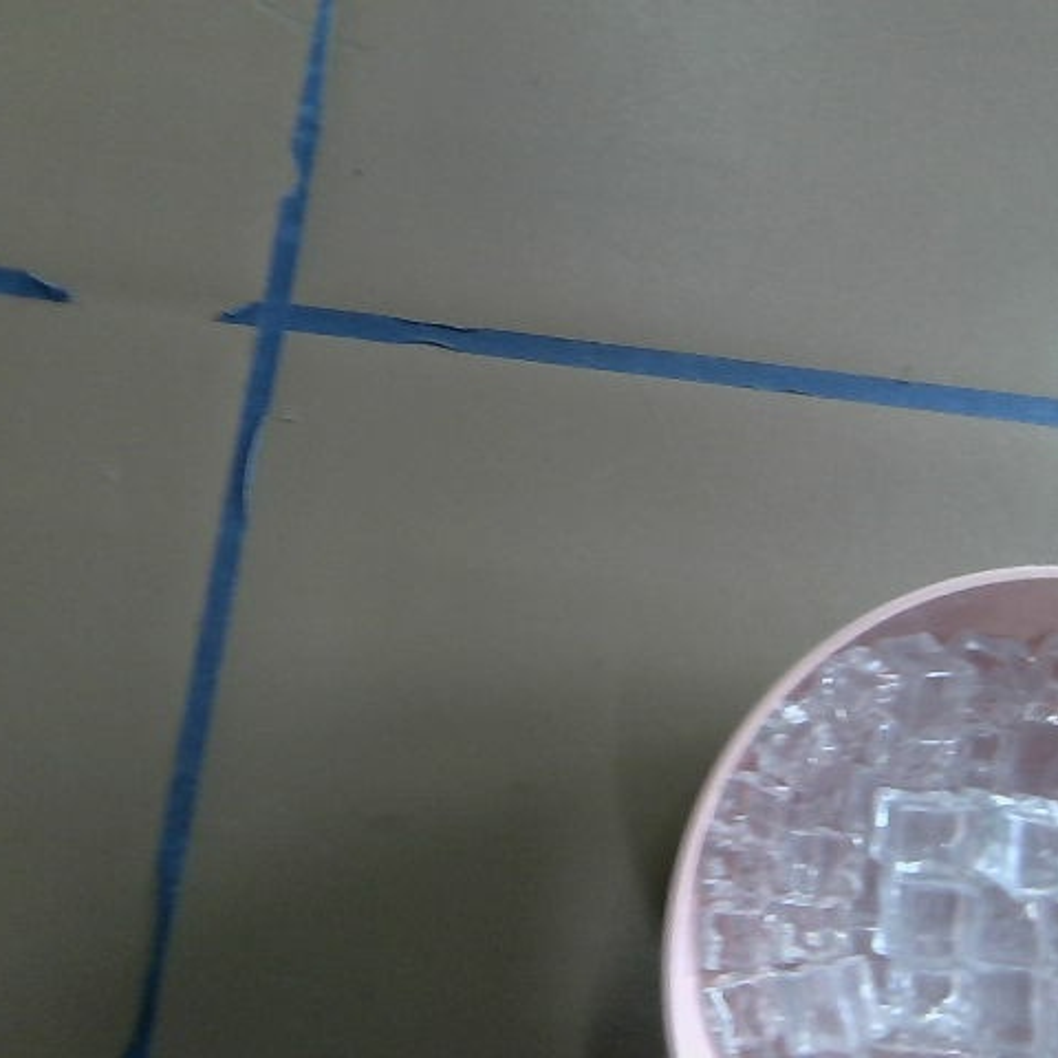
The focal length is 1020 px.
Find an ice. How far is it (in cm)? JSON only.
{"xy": [1037, 849], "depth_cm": 30.0}
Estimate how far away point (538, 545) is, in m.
0.36
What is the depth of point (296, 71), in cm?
38.3
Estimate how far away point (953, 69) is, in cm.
39.0
